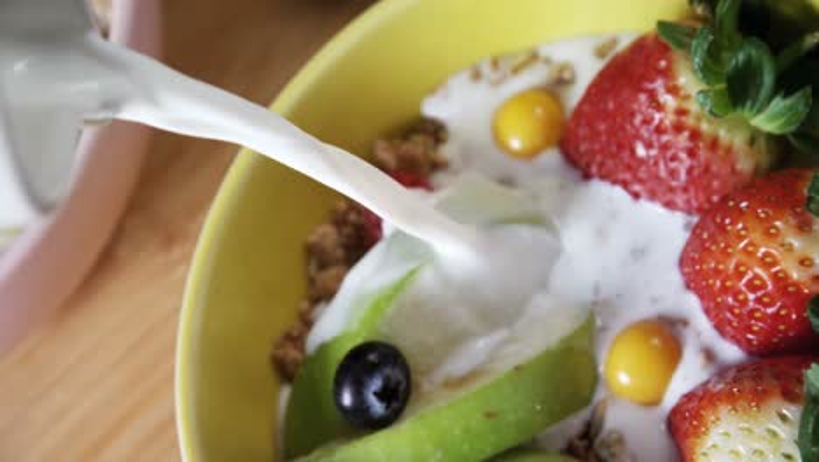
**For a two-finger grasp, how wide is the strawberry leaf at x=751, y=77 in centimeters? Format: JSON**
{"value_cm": 0.8}

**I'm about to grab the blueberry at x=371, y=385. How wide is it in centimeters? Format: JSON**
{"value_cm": 1.5}

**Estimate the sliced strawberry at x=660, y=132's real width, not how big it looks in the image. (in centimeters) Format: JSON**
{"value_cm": 3.4}

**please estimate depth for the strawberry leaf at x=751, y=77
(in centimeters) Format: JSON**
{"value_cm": 29.5}

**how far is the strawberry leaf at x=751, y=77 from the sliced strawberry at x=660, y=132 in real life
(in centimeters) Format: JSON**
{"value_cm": 2.5}

